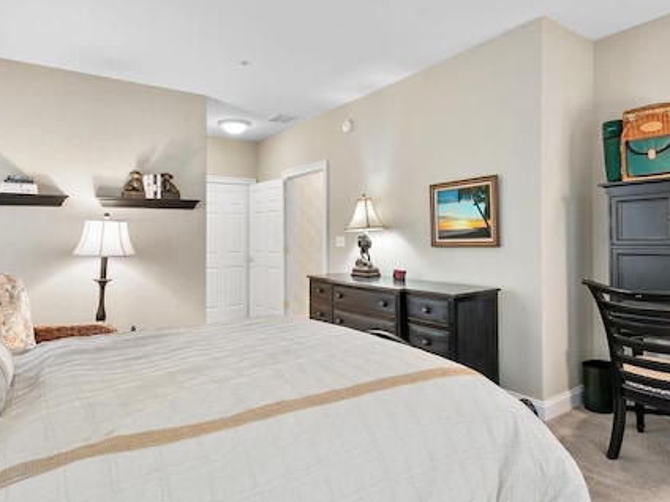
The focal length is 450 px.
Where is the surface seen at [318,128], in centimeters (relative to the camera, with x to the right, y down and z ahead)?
(-20, -142, 510)

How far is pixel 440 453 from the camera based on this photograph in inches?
48.7

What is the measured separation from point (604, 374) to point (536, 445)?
227 centimetres

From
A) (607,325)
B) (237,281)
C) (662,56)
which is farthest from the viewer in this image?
(237,281)

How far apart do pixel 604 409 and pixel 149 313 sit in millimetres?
3607

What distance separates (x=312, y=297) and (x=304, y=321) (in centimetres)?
210

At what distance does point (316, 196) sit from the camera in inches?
242

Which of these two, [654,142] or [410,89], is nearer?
[654,142]

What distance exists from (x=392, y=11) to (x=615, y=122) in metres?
1.61

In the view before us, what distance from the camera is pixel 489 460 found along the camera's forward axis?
1.30 metres

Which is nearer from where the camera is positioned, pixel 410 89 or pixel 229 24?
pixel 229 24

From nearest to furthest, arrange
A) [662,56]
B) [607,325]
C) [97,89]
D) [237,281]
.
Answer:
[607,325] → [662,56] → [97,89] → [237,281]

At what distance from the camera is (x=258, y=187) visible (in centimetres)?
600

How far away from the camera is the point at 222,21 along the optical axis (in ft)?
9.39

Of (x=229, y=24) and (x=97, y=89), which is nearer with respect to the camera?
(x=229, y=24)

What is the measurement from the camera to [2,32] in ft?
9.36

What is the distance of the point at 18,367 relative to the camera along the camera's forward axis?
60.0 inches

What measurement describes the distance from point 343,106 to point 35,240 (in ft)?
10.3

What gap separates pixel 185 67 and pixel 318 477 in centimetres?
343

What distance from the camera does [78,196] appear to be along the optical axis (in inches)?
144

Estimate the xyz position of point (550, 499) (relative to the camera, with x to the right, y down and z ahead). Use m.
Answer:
(0.60, 0.69, 1.35)

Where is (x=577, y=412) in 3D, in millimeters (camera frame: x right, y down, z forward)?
(1658, 1103, 3316)

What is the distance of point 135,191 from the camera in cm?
383
